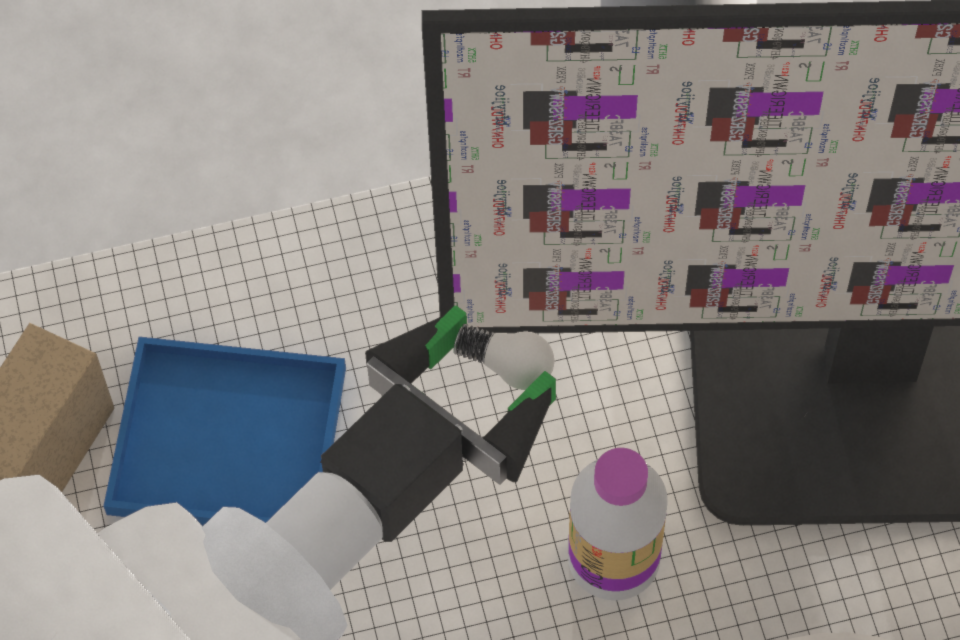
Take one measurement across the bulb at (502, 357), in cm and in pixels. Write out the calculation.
Actual size ≈ 5.1 cm
Edges: (454, 352), (553, 364)
Size in the image = √((553 - 454)² + (364 - 352)²) = 100 px
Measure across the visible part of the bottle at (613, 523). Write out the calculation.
Actual size ≈ 5.4 cm
Edges: (569, 518), (663, 529)
Size in the image = √((663 - 569)² + (529 - 518)²) = 95 px
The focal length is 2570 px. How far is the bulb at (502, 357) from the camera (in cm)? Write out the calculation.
Distance from the camera = focal length · actual size / size in the image = 2570 · 5.1 / 100 = 131.1 cm
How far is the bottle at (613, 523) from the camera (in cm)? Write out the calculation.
Distance from the camera = focal length · actual size / size in the image = 2570 · 5.4 / 95 = 146.1 cm
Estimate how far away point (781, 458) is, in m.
1.563
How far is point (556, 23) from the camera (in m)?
1.211
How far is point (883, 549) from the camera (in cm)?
154.6
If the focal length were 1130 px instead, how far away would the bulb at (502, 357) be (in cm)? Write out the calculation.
Distance from the camera = focal length · actual size / size in the image = 1130 · 5.1 / 100 = 57.6 cm
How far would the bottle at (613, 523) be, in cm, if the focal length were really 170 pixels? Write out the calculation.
Distance from the camera = focal length · actual size / size in the image = 170 · 5.4 / 95 = 9.7 cm
